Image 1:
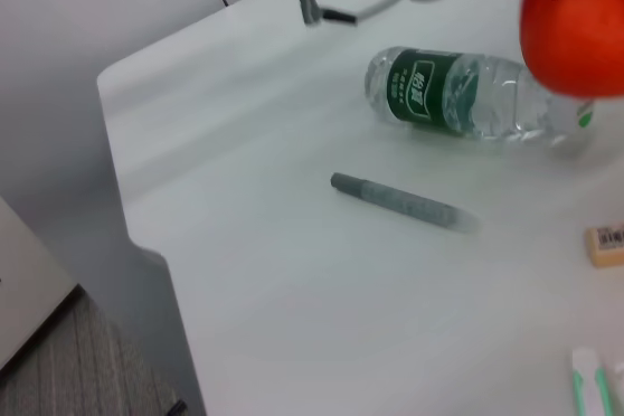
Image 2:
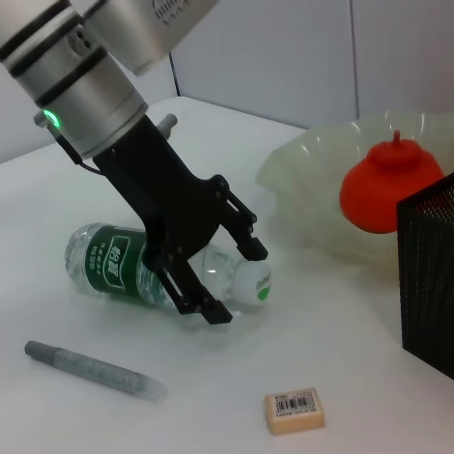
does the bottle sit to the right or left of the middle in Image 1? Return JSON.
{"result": "right"}
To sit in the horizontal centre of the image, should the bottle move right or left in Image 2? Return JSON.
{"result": "right"}
